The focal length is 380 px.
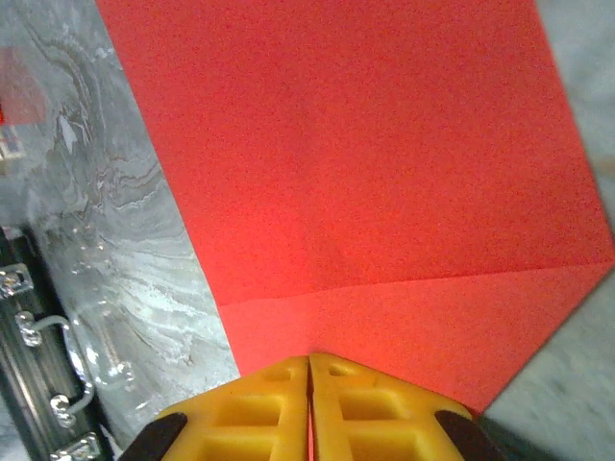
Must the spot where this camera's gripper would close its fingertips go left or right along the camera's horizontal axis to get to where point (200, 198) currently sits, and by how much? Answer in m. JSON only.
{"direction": "left", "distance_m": 0.033}

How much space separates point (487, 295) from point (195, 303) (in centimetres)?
10.6

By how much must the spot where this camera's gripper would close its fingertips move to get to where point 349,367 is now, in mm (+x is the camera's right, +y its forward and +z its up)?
(8, -12, 6)

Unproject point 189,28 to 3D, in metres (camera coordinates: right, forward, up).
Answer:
(-0.028, 0.088, 0.048)

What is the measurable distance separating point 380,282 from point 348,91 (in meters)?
0.035

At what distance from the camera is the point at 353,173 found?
68 mm

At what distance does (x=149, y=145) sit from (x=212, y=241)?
0.041m

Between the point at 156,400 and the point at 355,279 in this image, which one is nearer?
the point at 355,279

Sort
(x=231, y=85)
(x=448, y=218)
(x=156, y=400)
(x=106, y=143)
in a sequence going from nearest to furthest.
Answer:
(x=448, y=218) < (x=231, y=85) < (x=106, y=143) < (x=156, y=400)

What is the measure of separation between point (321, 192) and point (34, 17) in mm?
180

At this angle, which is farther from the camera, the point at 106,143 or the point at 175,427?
the point at 106,143

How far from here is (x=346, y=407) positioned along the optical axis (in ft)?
0.234

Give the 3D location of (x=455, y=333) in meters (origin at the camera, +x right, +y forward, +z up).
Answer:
(0.024, 0.062, -0.017)

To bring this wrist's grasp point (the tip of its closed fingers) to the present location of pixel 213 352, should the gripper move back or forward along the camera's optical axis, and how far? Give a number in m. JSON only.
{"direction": "forward", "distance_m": 0.046}

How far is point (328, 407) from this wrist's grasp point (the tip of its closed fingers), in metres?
0.028

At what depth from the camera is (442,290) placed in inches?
2.42

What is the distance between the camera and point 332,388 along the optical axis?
72mm

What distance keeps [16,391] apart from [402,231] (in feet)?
1.481

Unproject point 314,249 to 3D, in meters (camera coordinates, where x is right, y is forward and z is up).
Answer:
(0.001, 0.081, -0.004)

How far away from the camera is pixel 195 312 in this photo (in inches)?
5.47

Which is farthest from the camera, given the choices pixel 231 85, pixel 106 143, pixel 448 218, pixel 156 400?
pixel 156 400

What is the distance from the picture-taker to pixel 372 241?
2.73 inches

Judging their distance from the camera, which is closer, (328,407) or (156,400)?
(328,407)

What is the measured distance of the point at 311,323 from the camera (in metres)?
0.089

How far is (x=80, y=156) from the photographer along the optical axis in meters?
0.183

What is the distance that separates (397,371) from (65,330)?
0.416m

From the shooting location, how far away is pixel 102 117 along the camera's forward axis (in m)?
0.147
